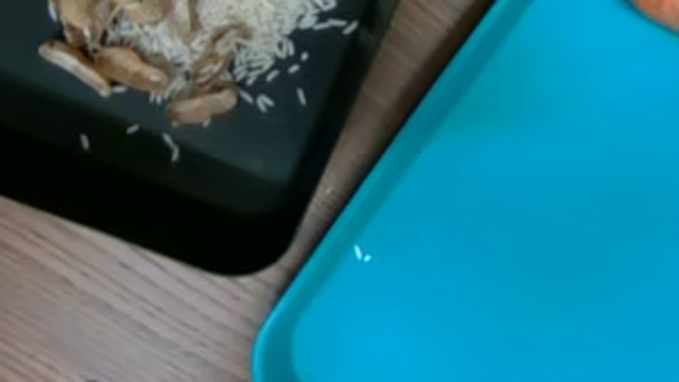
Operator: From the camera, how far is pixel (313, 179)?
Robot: 29.2 cm
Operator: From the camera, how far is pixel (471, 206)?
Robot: 31.0 cm
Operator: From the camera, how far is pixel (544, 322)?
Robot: 32.6 cm
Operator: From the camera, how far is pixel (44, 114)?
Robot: 30.9 cm
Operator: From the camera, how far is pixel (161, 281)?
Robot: 33.3 cm
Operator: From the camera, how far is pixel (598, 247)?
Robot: 31.2 cm
